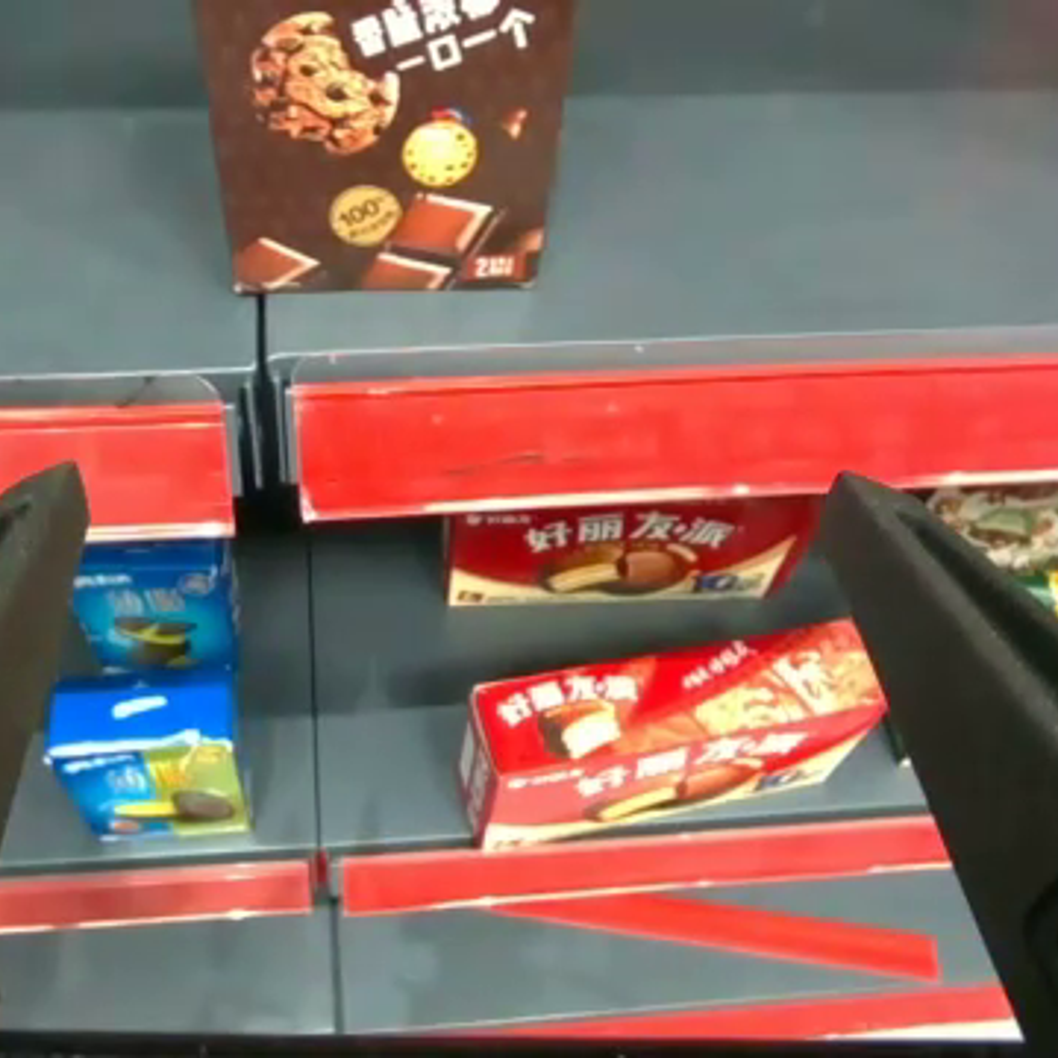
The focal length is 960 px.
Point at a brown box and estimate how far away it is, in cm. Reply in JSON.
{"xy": [383, 133], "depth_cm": 26.0}
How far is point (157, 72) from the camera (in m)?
0.374
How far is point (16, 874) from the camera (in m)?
0.585
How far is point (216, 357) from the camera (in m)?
0.285
